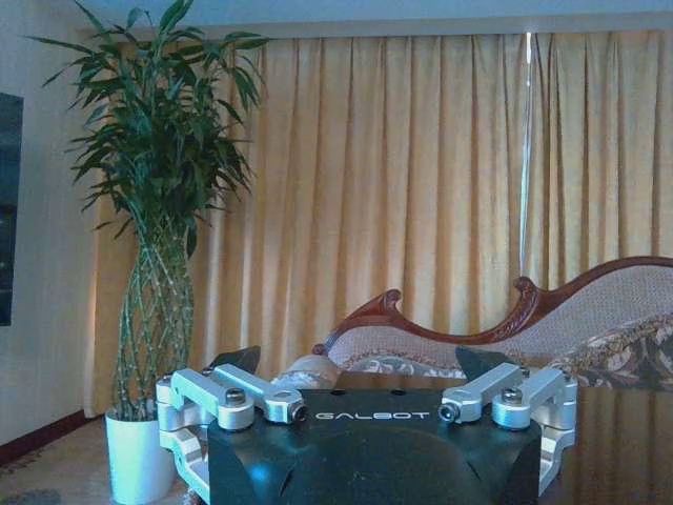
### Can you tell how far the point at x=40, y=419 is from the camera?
6.9 feet

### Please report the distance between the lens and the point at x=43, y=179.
6.9 feet

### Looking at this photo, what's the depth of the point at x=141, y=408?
5.6 feet

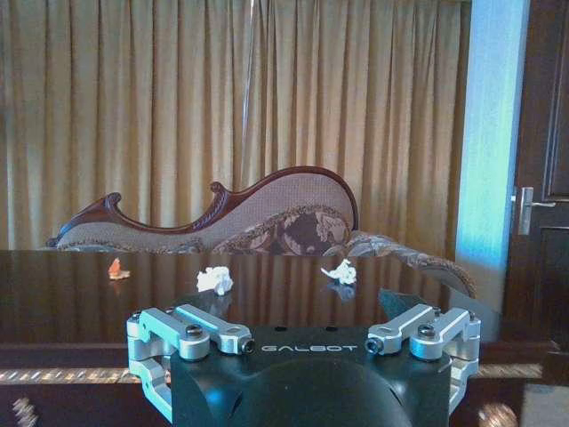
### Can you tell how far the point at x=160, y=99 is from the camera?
7.6 feet

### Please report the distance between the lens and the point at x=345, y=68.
8.1 feet

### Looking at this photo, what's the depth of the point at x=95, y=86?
7.5 feet

